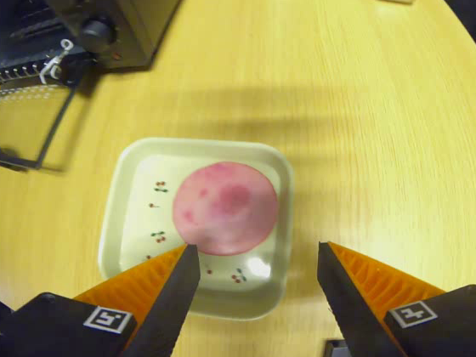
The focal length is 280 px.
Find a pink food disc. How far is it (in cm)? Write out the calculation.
Pixel: (225, 207)
Edges: (173, 208), (278, 208)
Span in the image = 278 − 173 = 105 px
Physical span ≈ 8.2 cm
Distance = focal length × physical span ÷ span in the image = 280 × 8.2 ÷ 105 = 21.9 cm
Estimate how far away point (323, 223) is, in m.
0.197
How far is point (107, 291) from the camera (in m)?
0.087
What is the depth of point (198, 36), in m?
0.303
